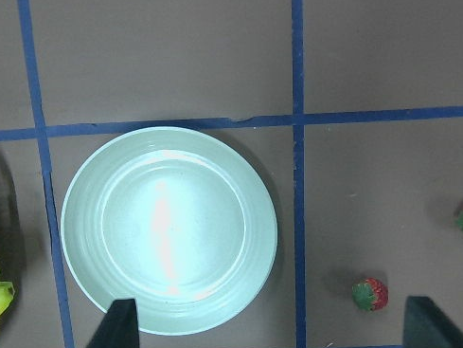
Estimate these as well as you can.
1. What's the forward offset of the plate at pixel (169, 225) from the fingertips along the tool axis? Measure in inches. Just the number.
10.2
2. In the left-right direction, how far is the plate at pixel (169, 225) from the fingers? Measure in inches. Just the number. Use signs: + is left.
+3.3
